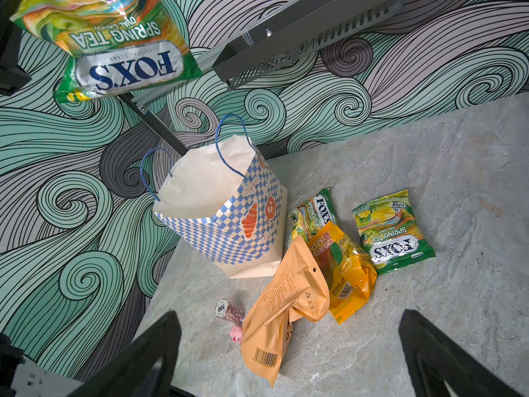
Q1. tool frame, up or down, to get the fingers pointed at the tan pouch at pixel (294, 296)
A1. Down

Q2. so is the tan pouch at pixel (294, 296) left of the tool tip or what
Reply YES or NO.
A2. NO

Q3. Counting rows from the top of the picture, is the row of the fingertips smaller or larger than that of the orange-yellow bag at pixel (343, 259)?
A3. Larger

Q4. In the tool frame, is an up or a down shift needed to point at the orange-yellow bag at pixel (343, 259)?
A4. Down

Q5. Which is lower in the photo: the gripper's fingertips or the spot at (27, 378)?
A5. The spot at (27, 378)

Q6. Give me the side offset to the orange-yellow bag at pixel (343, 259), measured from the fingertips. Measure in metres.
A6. 0.115 m right

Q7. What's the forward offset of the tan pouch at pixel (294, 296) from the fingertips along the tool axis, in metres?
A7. Approx. 0.226 m

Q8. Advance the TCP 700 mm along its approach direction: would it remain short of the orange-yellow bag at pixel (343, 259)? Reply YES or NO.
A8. NO

